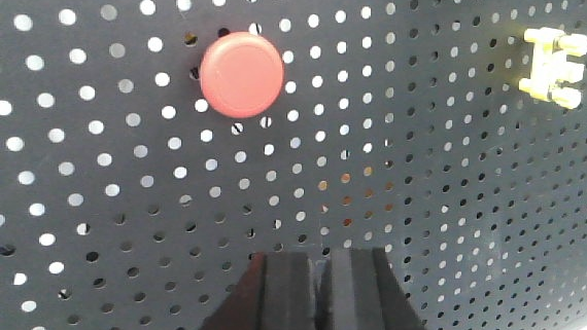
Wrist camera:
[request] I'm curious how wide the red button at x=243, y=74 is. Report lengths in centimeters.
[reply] 3.9 cm
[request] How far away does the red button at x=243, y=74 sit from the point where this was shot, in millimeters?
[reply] 225 mm
